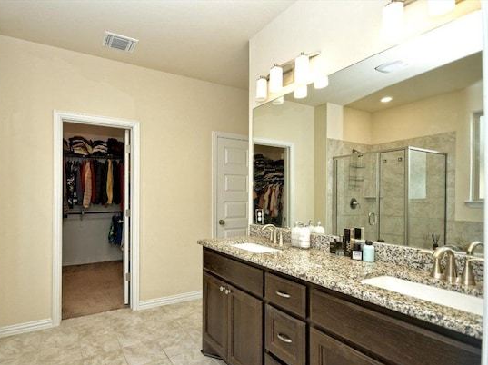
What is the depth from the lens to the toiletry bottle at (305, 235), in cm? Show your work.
Opposite edges: (305, 222), (304, 249)
True span parallel to the image plane ~ 18.1 cm
Span in pixels = sqrt((305 - 304)**2 + (249 - 222)**2) = 27 px
Focal length ~ 290 px
Distance from the camera = focal length * true span / span in pixels = 290 * 18.1 / 27 = 194.4 cm
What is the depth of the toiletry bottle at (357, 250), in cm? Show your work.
Opposite edges: (357, 240), (356, 260)
True span parallel to the image plane ~ 11.2 cm
Span in pixels = sqrt((357 - 356)**2 + (260 - 240)**2) = 20 px
Distance from the camera = focal length * true span / span in pixels = 290 * 11.2 / 20 = 162.4 cm
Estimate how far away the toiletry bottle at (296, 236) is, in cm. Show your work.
Opposite edges: (295, 221), (294, 247)
True span parallel to the image plane ~ 18.3 cm
Span in pixels = sqrt((295 - 294)**2 + (247 - 221)**2) = 26 px
Distance from the camera = focal length * true span / span in pixels = 290 * 18.3 / 26 = 204.1 cm
